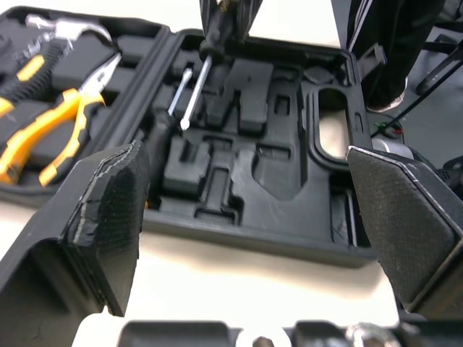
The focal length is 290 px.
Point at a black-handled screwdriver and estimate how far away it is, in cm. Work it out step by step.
Pixel: (166, 123)
Edge pixels: (150, 132), (170, 137)
Size in pixels = √((170 - 150)² + (137 - 132)²) = 21 px
True size ≈ 1.6 cm
Depth = focal length × true size / size in pixels = 290 × 1.6 / 21 = 22.1 cm
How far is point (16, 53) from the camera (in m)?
0.269
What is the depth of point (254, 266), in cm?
17.8
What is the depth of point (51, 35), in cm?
29.1
